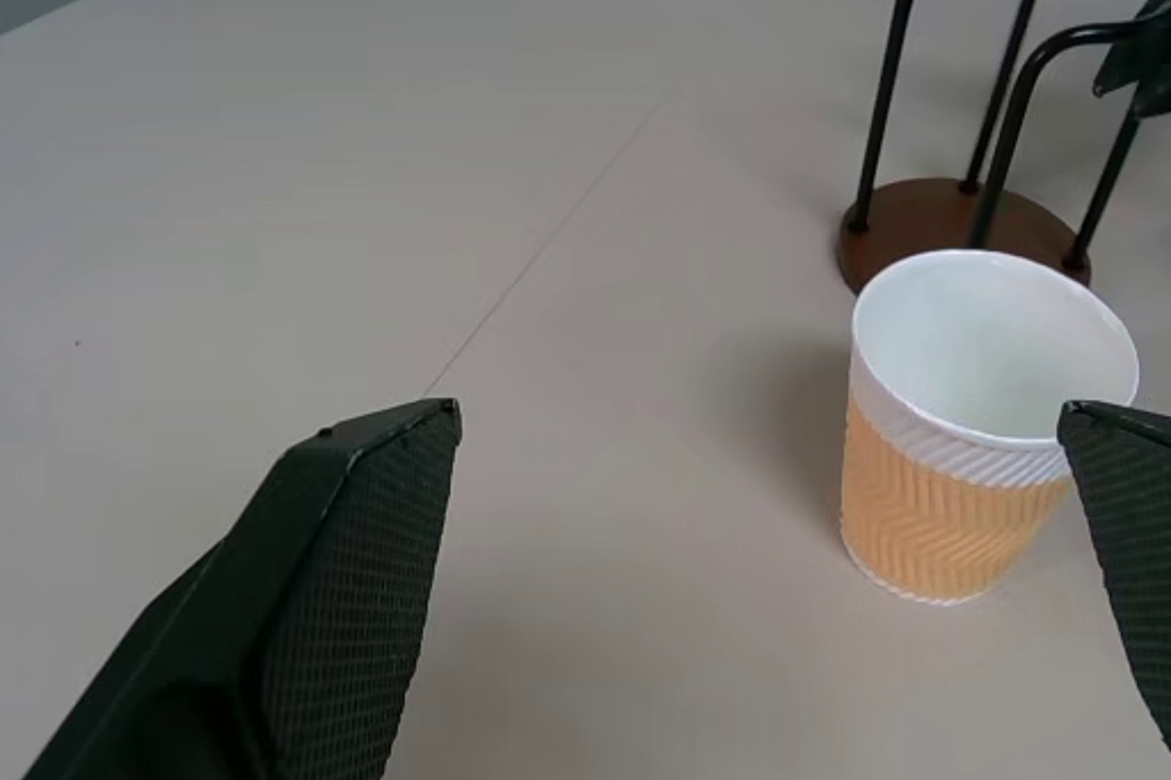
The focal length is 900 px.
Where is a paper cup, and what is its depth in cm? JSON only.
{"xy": [973, 339], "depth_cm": 26.7}
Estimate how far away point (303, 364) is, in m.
0.345
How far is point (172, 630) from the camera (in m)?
0.061
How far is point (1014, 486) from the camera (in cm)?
22.0
